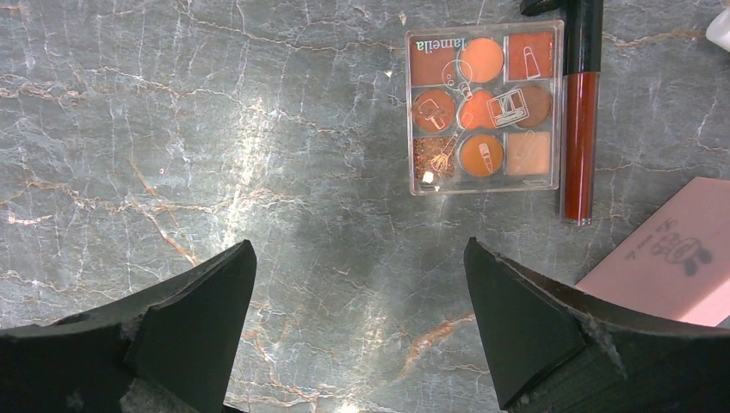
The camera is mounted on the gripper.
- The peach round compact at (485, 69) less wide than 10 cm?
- Yes
